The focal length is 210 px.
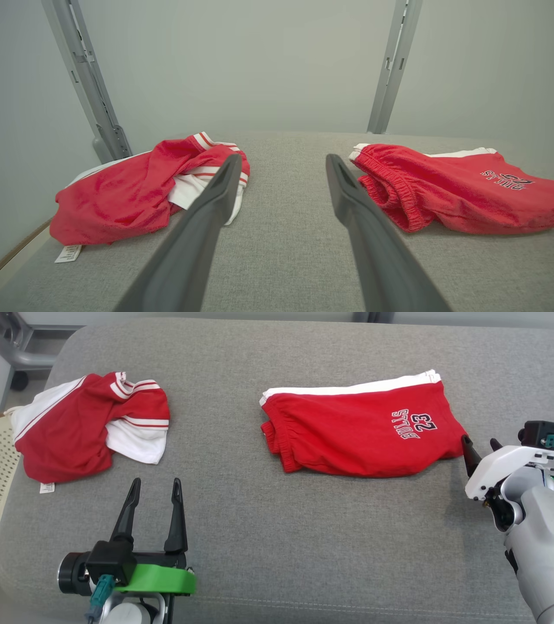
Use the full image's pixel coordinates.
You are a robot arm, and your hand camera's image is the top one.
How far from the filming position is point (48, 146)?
526 millimetres

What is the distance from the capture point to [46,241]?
0.24 meters

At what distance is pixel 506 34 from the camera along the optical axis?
61.0cm

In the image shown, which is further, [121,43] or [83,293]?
[121,43]

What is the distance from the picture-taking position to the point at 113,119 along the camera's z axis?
790mm

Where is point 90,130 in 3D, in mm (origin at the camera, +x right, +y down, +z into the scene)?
(-608, -62, 668)

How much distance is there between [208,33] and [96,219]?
0.62 metres

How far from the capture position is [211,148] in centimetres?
29.7

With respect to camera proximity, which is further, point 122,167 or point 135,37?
point 135,37

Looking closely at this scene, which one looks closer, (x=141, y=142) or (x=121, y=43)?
(x=121, y=43)

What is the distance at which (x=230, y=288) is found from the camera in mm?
195

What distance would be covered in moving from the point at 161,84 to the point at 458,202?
844 millimetres

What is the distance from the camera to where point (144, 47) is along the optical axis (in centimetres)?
67.7

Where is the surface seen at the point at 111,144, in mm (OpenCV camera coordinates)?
(-617, -18, 774)

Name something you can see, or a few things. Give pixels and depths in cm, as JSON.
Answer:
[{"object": "pale wall", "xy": [242, 56], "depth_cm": 68.3}]

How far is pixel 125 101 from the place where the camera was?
77.2 cm

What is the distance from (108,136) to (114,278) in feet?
2.43

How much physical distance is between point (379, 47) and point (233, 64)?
1.533 feet
